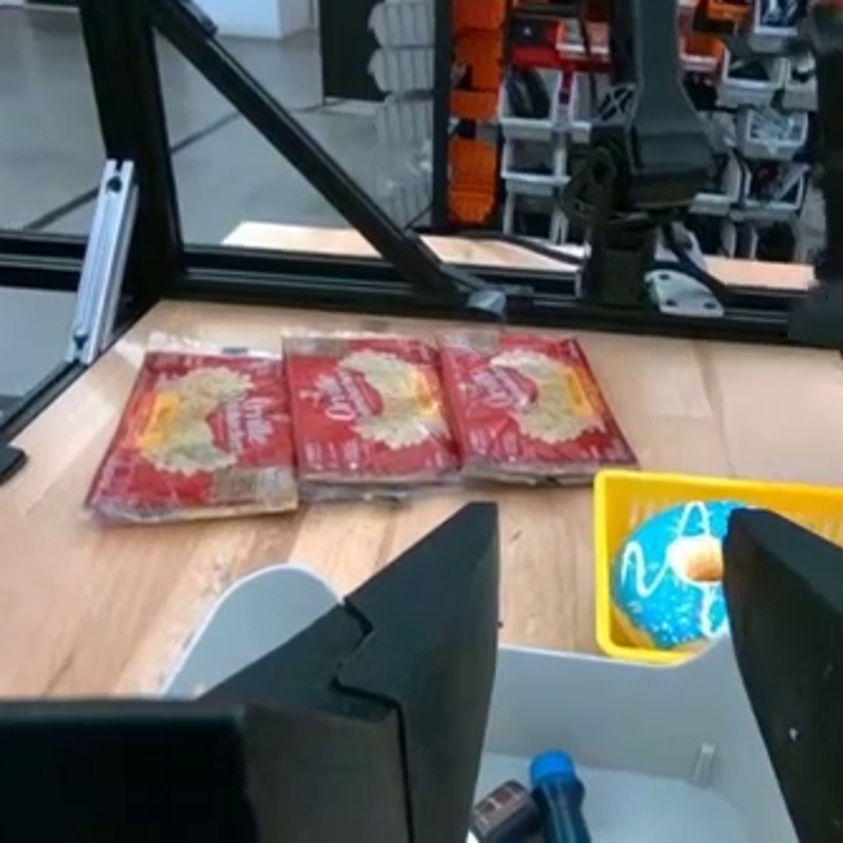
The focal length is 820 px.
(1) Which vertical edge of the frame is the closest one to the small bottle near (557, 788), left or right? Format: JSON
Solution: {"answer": "right"}
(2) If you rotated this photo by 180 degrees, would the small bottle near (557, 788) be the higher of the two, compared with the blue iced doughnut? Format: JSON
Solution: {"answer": "yes"}
